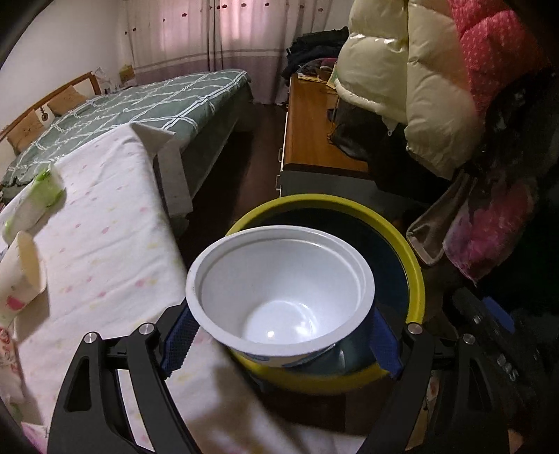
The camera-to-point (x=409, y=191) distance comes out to 355 millimetres.
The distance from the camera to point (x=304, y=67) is 1539 millimetres.
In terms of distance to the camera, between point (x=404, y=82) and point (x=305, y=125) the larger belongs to point (x=305, y=125).
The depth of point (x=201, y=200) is 1332 millimetres.
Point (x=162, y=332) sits 70 millimetres from the camera.
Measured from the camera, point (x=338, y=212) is 281 millimetres away.
